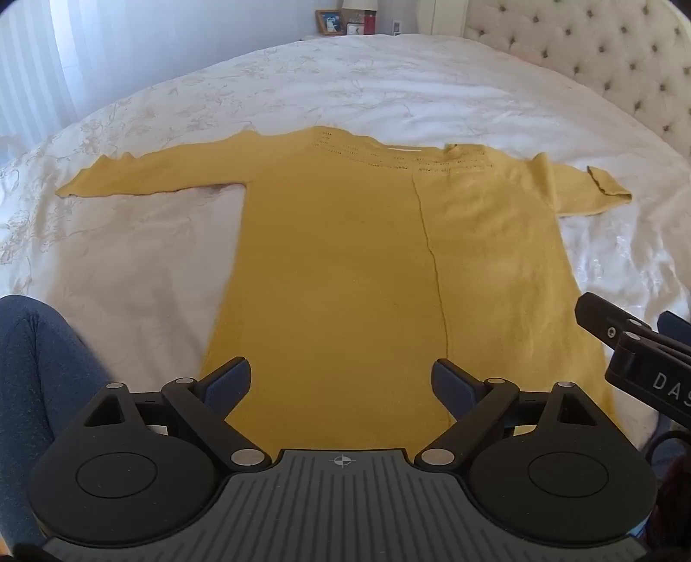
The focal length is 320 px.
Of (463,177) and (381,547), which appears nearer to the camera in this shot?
(381,547)

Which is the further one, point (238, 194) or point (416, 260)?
point (238, 194)

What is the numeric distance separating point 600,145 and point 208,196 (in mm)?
863

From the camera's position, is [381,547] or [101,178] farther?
[101,178]

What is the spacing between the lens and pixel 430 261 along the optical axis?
1.042 ft

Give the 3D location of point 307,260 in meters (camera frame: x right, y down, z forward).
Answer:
(-0.034, -0.027, 0.314)

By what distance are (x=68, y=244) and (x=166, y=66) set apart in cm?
126.4

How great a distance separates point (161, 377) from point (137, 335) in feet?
0.181

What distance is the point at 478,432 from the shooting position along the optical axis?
0.069 m

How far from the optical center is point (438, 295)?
11.51 inches

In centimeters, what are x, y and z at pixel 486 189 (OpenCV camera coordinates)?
(20.2, -13.8, 40.1)

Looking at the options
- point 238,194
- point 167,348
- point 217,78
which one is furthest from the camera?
point 217,78

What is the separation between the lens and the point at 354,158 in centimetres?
43.1

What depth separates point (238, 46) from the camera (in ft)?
4.004

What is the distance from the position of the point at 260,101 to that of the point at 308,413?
1.888ft

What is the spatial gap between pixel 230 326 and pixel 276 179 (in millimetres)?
210

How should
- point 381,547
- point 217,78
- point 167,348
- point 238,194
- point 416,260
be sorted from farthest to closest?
point 217,78 > point 238,194 > point 416,260 > point 167,348 > point 381,547

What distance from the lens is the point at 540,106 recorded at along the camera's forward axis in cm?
61.3

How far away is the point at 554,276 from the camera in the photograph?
31.1 centimetres

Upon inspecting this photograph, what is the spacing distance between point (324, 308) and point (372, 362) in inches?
2.55

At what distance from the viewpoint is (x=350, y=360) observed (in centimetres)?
25.5

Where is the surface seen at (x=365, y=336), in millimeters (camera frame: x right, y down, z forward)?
(20, 40, 267)

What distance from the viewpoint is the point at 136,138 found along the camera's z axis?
1.541 feet
